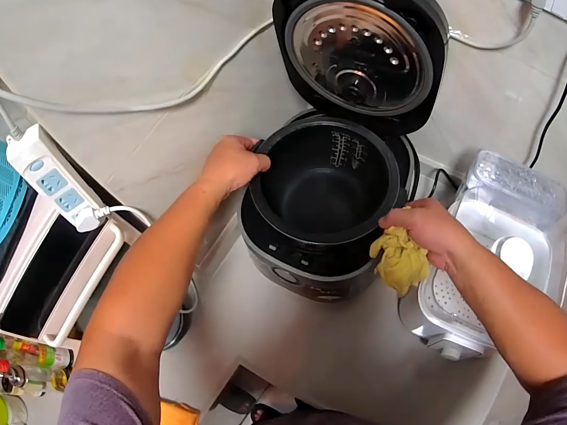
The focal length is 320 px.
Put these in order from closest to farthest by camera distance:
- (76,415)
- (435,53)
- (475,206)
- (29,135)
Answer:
1. (76,415)
2. (29,135)
3. (435,53)
4. (475,206)

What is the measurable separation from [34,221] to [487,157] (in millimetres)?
783

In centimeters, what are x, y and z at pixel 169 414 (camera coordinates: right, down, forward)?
(-24.2, 44.1, 56.8)

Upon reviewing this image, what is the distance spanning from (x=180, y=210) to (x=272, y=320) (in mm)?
372

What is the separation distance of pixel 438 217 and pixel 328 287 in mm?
241

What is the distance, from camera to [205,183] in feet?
1.352

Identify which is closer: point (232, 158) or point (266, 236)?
point (232, 158)

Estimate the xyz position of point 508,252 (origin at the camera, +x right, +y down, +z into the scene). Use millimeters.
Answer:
(333, 66, 394)

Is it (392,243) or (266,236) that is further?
(266,236)

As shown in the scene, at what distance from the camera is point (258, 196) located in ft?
1.673

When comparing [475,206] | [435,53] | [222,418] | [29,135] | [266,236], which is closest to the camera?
[29,135]

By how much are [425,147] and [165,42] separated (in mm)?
585

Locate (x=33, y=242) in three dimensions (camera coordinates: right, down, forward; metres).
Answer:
(-0.394, 0.057, 0.398)

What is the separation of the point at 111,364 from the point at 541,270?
0.667 m

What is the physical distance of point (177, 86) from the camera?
1.301 ft

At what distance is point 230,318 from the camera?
2.195 feet

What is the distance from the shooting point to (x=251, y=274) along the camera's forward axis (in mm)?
704

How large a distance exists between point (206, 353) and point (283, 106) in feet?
1.826

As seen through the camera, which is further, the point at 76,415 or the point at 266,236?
the point at 266,236

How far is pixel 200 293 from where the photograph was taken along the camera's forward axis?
0.702 m

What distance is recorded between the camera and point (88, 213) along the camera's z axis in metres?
0.383

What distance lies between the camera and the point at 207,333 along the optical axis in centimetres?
66.6

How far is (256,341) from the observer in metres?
0.641
